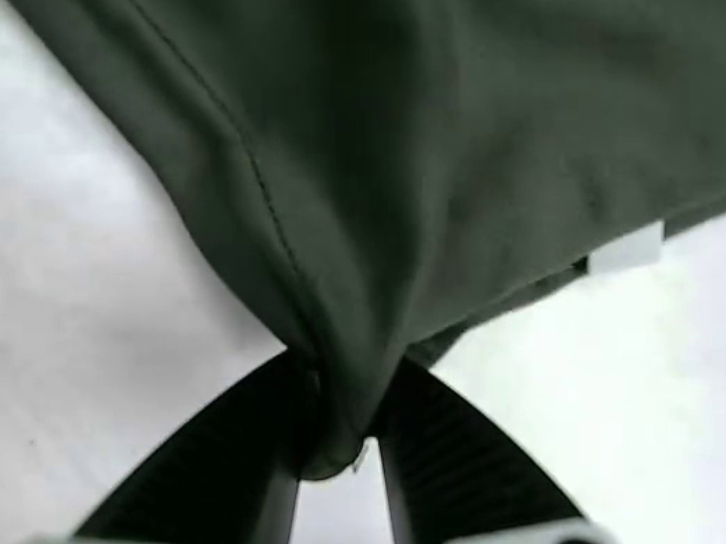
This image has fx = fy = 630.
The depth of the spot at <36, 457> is 162 mm.
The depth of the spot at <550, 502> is 86 mm.
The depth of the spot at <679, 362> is 146 mm.
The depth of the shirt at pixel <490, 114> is 122 mm.
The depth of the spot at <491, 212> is 125 mm.
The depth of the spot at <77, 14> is 116 mm.
